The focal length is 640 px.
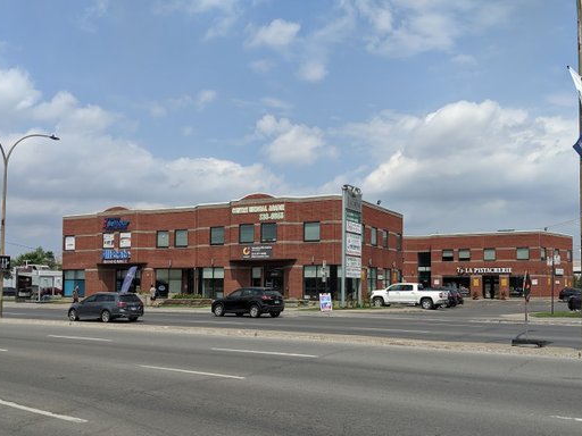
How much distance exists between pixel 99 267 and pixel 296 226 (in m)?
23.2

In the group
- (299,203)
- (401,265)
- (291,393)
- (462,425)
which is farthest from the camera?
(401,265)

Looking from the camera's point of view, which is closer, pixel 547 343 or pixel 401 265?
pixel 547 343

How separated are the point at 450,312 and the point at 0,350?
30177 mm

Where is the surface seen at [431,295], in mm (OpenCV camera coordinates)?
(10061, 5584, 45733)

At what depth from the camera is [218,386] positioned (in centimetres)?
1068

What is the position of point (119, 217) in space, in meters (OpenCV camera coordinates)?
(-16.87, -0.05, 63.95)

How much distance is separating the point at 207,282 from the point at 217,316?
951 inches

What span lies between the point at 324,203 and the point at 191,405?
144 feet

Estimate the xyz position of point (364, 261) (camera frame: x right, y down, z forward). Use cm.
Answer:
(624, 373, 5452)

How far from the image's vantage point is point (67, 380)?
1151 centimetres

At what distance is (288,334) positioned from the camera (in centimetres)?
2008

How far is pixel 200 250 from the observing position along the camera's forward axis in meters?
59.1

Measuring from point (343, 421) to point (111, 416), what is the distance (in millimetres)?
3044

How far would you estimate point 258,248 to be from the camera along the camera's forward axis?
180ft

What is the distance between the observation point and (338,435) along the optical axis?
23.9 ft

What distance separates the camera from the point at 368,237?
2194 inches

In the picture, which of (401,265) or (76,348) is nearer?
(76,348)

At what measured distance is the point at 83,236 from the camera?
218 feet

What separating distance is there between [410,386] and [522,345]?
6911 mm

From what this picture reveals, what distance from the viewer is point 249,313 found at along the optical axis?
35935mm

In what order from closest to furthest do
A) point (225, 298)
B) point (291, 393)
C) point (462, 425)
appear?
point (462, 425)
point (291, 393)
point (225, 298)

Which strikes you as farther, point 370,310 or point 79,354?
point 370,310
